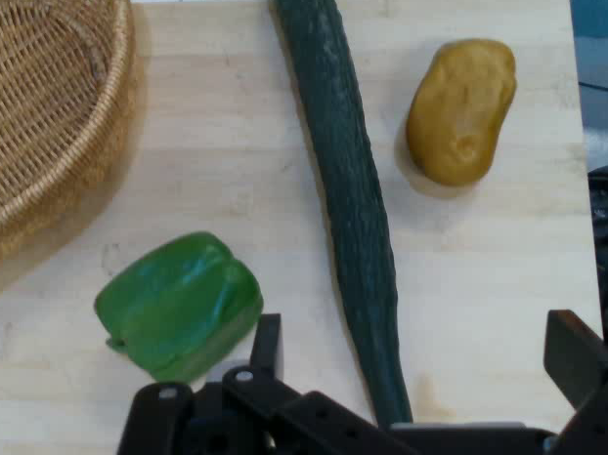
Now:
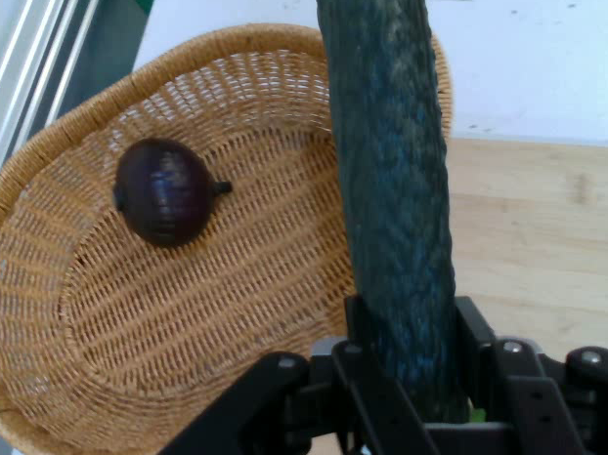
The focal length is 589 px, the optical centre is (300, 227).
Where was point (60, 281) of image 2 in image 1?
out of view
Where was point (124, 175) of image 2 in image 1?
out of view
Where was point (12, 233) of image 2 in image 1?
out of view
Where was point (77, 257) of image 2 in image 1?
out of view
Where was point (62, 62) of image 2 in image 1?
out of view
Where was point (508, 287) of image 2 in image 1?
[233, 137]
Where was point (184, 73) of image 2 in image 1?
out of view
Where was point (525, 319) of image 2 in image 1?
[249, 165]
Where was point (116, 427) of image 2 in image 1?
out of view
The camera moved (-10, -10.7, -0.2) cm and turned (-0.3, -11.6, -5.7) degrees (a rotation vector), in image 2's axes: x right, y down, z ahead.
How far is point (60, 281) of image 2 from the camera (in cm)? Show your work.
In image 1: out of view, so can't triangulate
Depth ~ 48.1 cm
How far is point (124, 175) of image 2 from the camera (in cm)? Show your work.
In image 1: out of view, so can't triangulate
Depth ~ 42.0 cm
